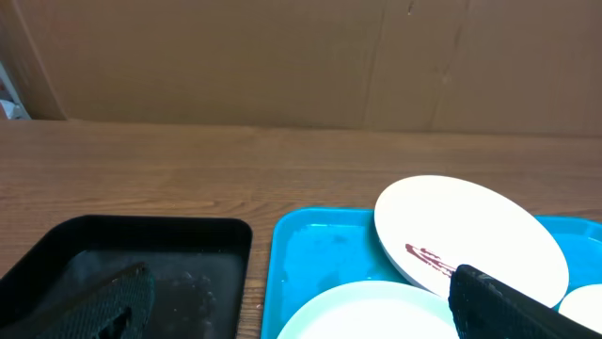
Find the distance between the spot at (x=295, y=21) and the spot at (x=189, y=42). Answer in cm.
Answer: The distance is about 18.9 cm.
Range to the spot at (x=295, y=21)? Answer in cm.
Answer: Looks like 51.3 cm.
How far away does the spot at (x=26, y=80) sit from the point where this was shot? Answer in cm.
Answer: The spot at (x=26, y=80) sits about 57.1 cm away.
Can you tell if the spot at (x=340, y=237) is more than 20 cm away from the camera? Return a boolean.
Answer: True
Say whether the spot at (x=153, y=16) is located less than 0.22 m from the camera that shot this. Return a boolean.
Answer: False
